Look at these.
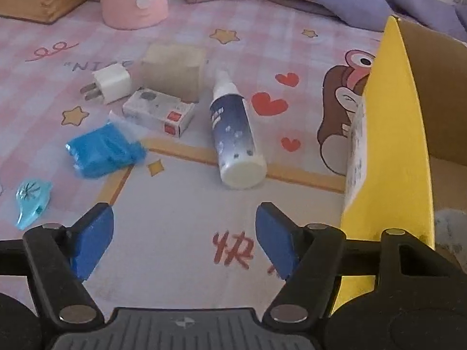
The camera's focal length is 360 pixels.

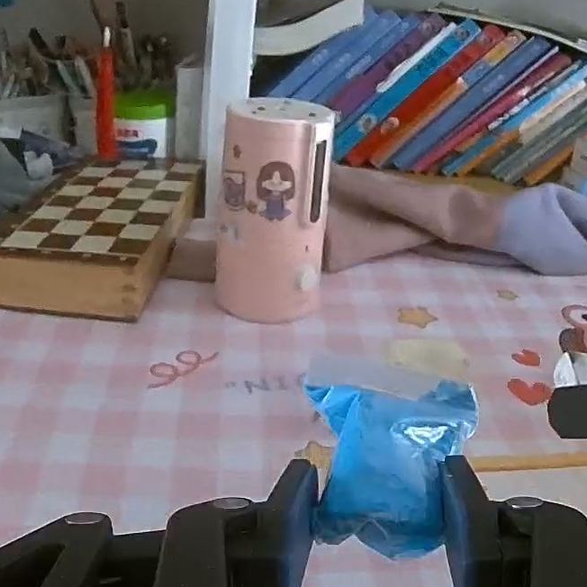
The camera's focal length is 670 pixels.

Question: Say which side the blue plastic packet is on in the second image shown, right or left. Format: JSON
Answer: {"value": "right"}

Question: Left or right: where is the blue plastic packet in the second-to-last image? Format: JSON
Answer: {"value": "left"}

